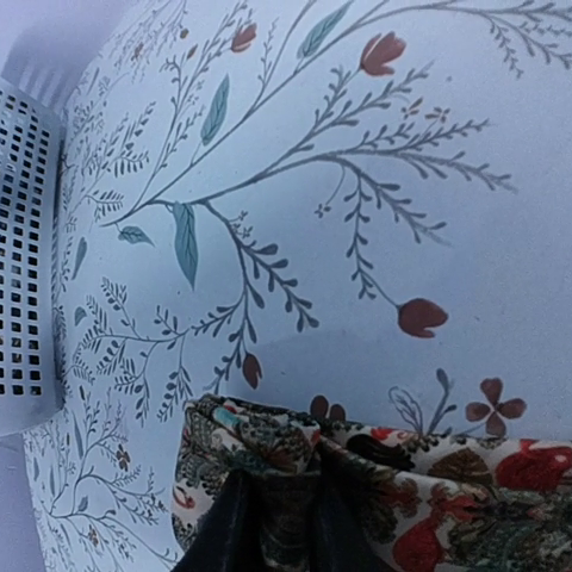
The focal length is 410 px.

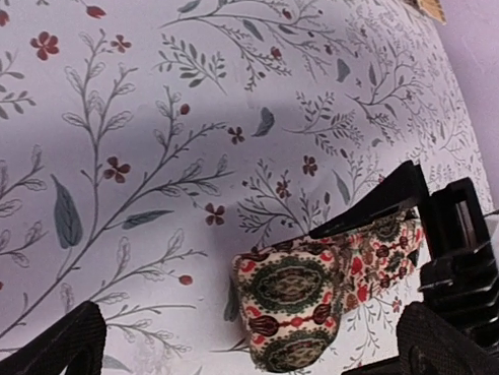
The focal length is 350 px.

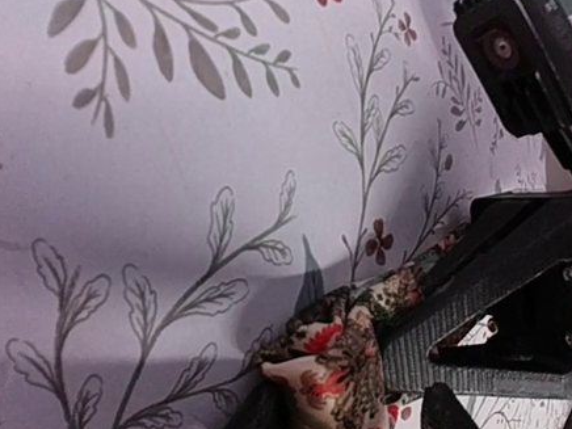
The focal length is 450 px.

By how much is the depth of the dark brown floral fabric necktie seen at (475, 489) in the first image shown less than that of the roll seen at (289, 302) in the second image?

3.5 in

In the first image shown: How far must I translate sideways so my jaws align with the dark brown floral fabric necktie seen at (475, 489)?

right 1.5 in

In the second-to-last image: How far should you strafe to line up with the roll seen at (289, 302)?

right 0.7 in

